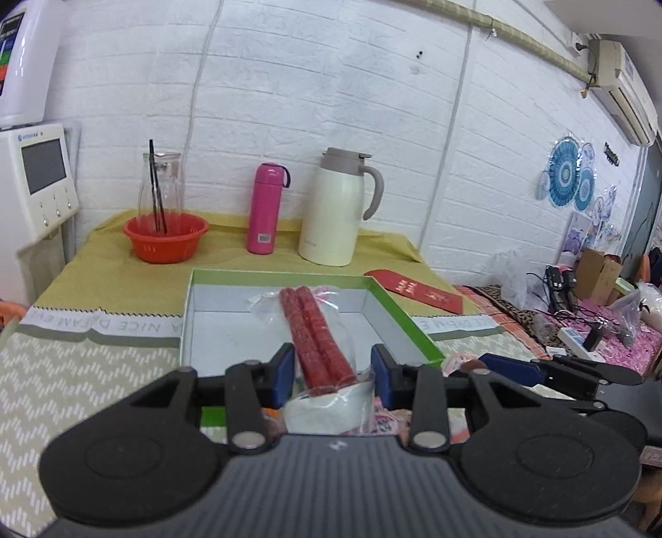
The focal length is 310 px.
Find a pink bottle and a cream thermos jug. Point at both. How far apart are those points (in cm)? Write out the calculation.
Pink bottle: at (269, 176), depth ≈ 61.5 cm
Cream thermos jug: at (334, 210), depth ≈ 65.3 cm
Difference in the image plane ≈ 15.2 cm
Depth difference = 65.3 - 61.5 = 3.8 cm
Total distance = √(difference in the image plane² + depth difference²) = √(15.2² + 3.8²) = 15.7 cm
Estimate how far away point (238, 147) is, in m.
0.63
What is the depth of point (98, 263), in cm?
45.5
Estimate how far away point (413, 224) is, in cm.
87.3
